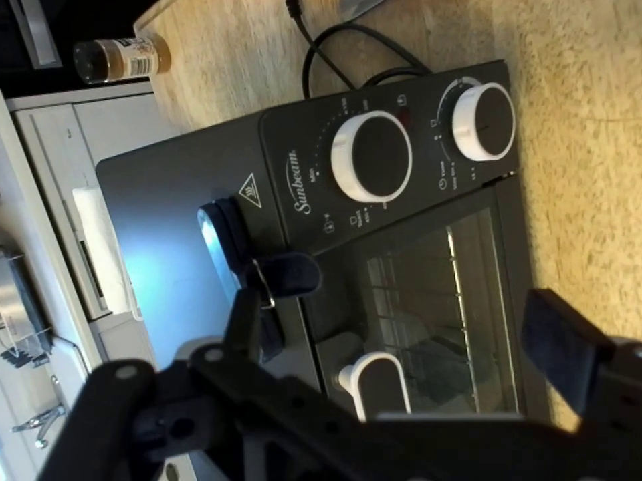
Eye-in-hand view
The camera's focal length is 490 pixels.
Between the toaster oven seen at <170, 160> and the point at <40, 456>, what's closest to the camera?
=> the toaster oven seen at <170, 160>
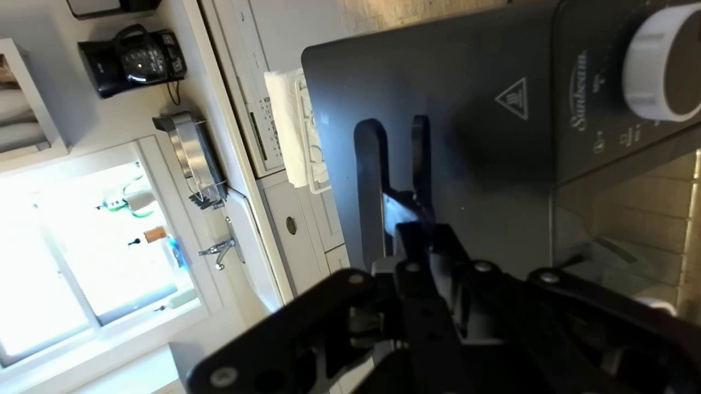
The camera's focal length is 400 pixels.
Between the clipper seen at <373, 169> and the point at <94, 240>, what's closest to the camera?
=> the clipper seen at <373, 169>
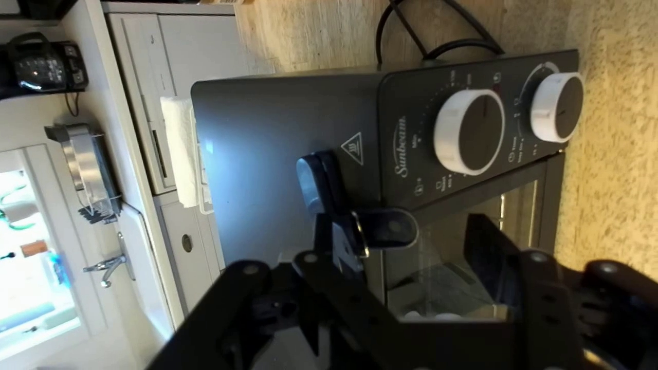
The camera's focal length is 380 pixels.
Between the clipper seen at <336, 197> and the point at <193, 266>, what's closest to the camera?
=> the clipper seen at <336, 197>
